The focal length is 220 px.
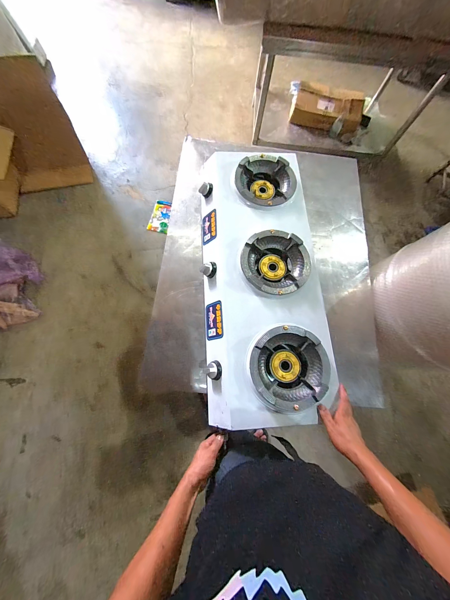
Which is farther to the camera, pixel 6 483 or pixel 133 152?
pixel 133 152

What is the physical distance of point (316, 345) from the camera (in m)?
0.61

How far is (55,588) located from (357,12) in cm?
323.9

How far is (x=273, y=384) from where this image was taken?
595mm

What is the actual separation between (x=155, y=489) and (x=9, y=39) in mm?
3075

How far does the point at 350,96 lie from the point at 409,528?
2.50m

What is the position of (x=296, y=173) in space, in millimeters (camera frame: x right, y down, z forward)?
(252, -447, 783)

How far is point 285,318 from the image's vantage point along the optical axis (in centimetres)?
64.6

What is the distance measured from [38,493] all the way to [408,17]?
10.260 ft

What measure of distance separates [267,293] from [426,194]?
240.6 cm

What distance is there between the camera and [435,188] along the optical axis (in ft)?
6.35

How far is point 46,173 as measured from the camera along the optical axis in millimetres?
1655

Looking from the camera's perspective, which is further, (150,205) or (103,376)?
(150,205)

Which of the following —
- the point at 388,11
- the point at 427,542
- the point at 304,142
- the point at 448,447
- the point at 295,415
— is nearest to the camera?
the point at 427,542

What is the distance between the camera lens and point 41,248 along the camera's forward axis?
5.242 feet

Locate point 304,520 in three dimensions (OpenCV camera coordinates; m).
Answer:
(0.143, 0.397, 0.399)

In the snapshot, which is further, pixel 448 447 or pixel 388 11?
pixel 448 447

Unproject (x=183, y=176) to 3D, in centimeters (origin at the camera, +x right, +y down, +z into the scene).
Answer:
(-16.4, -48.8, 87.2)

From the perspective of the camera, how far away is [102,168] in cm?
182.5

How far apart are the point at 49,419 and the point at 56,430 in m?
0.08

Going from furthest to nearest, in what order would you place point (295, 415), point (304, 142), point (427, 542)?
point (304, 142) → point (295, 415) → point (427, 542)

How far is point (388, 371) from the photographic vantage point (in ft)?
4.62

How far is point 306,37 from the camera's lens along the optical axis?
1245 millimetres
